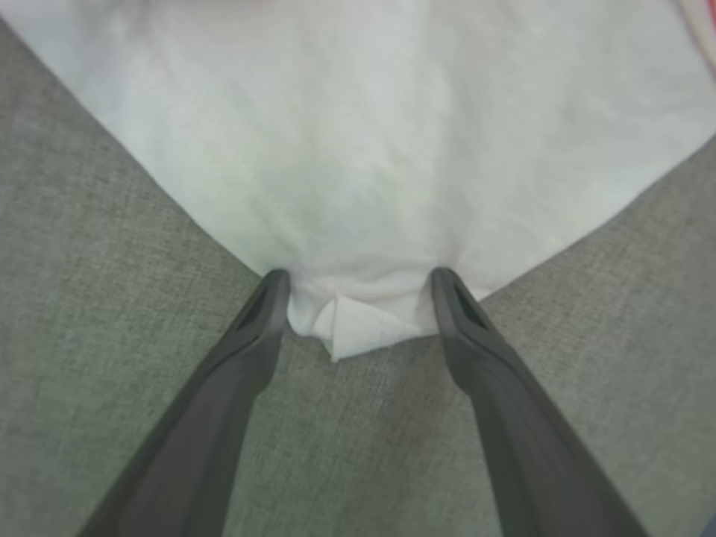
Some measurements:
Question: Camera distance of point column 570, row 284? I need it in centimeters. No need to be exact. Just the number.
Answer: 11

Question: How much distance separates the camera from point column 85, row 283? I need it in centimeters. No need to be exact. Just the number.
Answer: 10

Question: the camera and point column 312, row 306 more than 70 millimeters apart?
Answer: Yes

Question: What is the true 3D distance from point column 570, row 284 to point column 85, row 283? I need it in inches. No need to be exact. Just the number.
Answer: 5

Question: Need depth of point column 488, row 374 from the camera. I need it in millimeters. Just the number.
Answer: 76

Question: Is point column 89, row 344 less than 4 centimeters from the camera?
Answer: No

